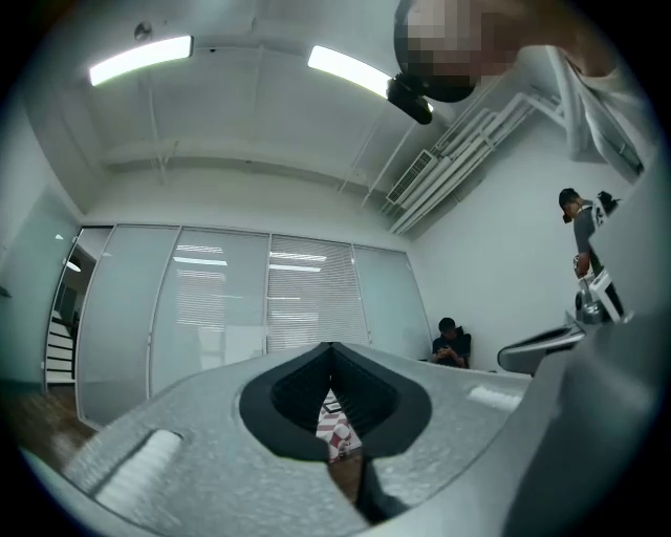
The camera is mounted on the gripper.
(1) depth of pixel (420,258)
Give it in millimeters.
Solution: About 2648 mm
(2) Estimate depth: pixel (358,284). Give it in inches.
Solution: About 77.7 in
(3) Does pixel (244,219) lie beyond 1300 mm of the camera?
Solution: Yes
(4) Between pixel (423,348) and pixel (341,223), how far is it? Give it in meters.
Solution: About 2.182 m
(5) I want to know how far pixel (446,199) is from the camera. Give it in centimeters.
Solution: About 234.1 cm
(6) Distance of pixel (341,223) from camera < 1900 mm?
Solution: No
